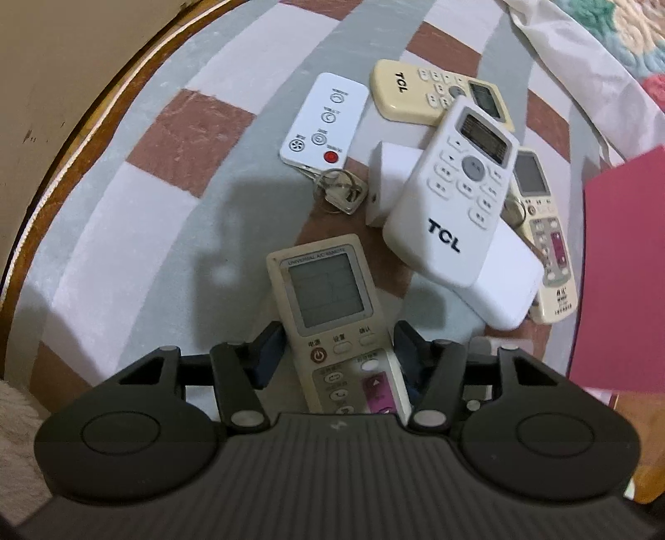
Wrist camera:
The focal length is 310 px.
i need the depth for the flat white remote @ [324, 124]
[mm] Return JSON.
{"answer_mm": 193}
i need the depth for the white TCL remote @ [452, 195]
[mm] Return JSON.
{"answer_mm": 158}
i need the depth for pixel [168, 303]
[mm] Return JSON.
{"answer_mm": 162}
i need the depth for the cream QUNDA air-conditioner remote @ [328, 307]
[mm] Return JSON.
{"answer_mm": 144}
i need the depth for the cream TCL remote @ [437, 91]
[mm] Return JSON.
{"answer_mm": 206}
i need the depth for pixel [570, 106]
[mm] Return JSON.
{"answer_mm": 264}
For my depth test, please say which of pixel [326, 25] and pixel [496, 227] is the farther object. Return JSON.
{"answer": "pixel [326, 25]"}
